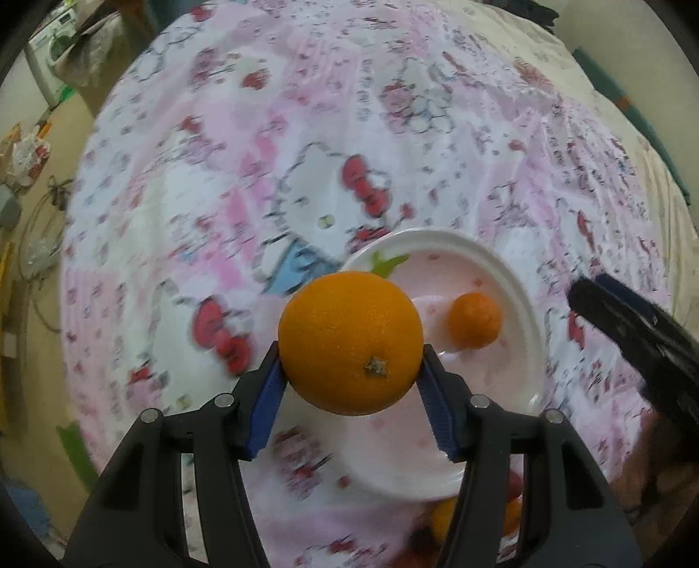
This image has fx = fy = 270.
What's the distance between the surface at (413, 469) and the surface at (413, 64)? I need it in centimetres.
Around 42 centimeters
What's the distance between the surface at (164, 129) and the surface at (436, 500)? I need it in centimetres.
Around 38 centimeters
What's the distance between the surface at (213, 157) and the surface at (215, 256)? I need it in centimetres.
Around 8 centimeters
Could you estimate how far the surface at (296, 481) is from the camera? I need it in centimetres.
Around 14 centimeters
